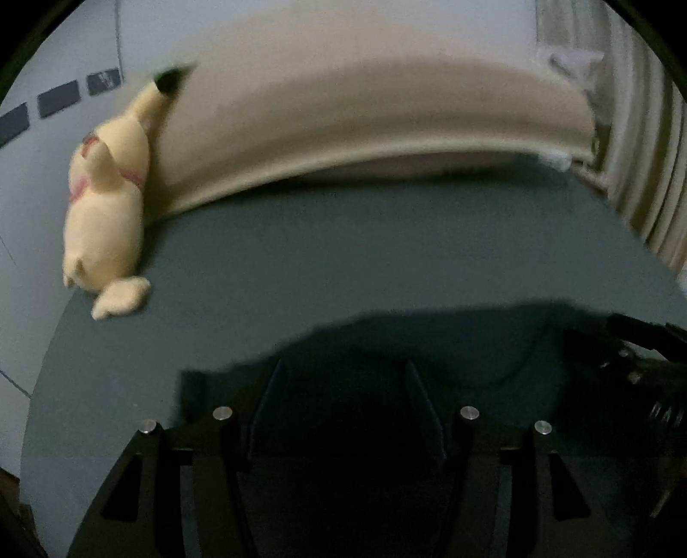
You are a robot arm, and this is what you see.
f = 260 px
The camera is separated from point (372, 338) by 9 inches.
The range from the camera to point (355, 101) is 11 inches.
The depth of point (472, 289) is 11 inches.
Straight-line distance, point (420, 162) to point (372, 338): 14 inches.
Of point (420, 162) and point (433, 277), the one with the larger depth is point (420, 162).
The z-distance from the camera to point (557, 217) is 15 inches.
